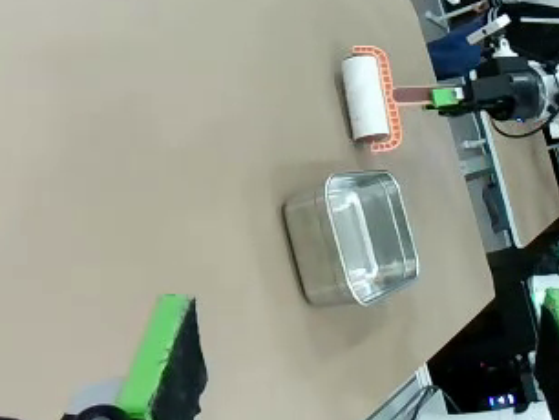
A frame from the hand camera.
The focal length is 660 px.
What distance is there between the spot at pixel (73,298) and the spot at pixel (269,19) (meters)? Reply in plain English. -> The spot at pixel (73,298) and the spot at pixel (269,19) are 0.411 m apart.
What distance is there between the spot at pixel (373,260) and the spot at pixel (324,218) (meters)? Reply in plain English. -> The spot at pixel (373,260) and the spot at pixel (324,218) are 0.142 m apart.
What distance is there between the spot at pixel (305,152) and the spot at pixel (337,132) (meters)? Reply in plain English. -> The spot at pixel (305,152) and the spot at pixel (337,132) are 0.090 m apart.
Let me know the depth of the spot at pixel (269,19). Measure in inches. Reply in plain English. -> The z-distance from the camera to the spot at pixel (269,19) is 27.3 in.
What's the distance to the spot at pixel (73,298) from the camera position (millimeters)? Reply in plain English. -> Measured from the camera, the spot at pixel (73,298) is 398 mm away.
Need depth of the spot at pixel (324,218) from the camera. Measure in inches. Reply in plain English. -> The distance between the lens and the spot at pixel (324,218) is 23.3 in.
